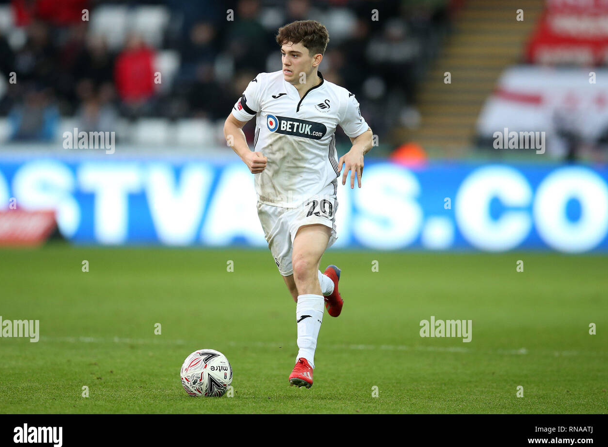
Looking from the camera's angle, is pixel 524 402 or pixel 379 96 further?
pixel 379 96

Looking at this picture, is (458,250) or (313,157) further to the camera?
(458,250)

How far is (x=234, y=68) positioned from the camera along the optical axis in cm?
2056

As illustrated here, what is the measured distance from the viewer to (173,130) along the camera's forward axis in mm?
19738

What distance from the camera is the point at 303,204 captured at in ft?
22.9

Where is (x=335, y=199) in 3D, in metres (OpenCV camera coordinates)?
(0.24, -0.18, 7.17)

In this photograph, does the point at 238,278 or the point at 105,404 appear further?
the point at 238,278

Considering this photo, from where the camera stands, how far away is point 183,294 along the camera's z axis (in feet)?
41.1

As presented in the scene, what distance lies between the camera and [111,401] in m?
6.00

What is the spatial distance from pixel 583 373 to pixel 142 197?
1117 centimetres

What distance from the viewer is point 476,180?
16.8 m

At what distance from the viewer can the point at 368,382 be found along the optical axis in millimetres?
7079

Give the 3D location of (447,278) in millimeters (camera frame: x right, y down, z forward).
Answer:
(2130, 814, 14249)

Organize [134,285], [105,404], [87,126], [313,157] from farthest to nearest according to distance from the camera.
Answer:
[87,126], [134,285], [313,157], [105,404]

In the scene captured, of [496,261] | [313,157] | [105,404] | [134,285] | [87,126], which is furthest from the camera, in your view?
[87,126]

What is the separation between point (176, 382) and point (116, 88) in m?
15.0

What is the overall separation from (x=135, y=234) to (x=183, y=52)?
17.7ft

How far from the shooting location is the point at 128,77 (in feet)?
68.5

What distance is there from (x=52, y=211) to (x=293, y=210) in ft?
38.3

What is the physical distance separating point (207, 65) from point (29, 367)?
14071 mm

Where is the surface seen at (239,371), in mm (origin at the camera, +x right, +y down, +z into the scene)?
(-499, 1153, 7449)

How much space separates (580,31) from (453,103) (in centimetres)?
322

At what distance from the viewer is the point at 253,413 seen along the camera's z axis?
564 cm
